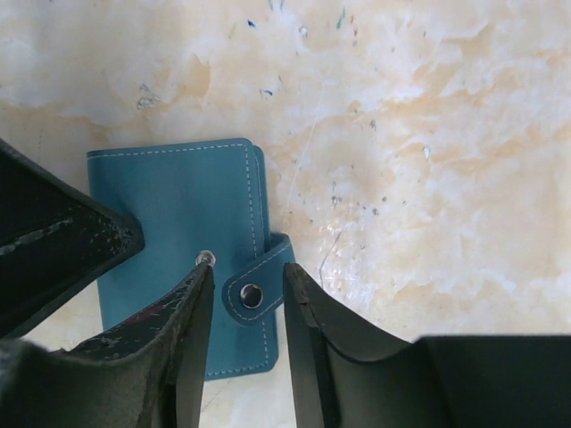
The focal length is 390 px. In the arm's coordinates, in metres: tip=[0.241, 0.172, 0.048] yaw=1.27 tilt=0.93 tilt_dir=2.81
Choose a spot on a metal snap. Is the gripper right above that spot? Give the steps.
Metal snap: pixel (250, 294)
Where the gripper would land: (248, 266)
Error right in the picture ≈ 0.001 m
Error up in the picture ≈ -0.012 m
Picture right, in the arm's axes = (cos(yaw), sin(yaw)) = (cos(1.27), sin(1.27)) = (0.296, 0.955)
Picture up, in the arm's axes = (-sin(yaw), cos(yaw)) = (-0.955, 0.296)
Move = error right * picture right + error up * picture up = 0.001 * (0.296, 0.955) + (-0.012) * (-0.955, 0.296) = (0.012, -0.003) m
Target = tip + move = (0.241, 0.172) + (0.012, -0.003) = (0.253, 0.169) m
Length of the move = sqrt(0.012^2 + (-0.003)^2) = 0.012 m
Lined up (within 0.02 m)? 0.012 < 0.02, so yes
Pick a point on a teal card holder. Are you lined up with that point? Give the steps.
Teal card holder: pixel (187, 187)
Where the gripper would land: (248, 266)
Error right in the picture ≈ -0.027 m
Error up in the picture ≈ 0.034 m
Picture right, in the arm's axes = (cos(yaw), sin(yaw)) = (cos(1.27), sin(1.27)) = (0.296, 0.955)
Picture up, in the arm's axes = (-sin(yaw), cos(yaw)) = (-0.955, 0.296)
Move = error right * picture right + error up * picture up = -0.027 * (0.296, 0.955) + 0.034 * (-0.955, 0.296) = (-0.040, -0.016) m
Target = tip + move = (0.241, 0.172) + (-0.040, -0.016) = (0.201, 0.156) m
Length of the move = sqrt((-0.040)^2 + (-0.016)^2) = 0.043 m
Lined up (within 0.02 m)? 0.043 >= 0.02, so no
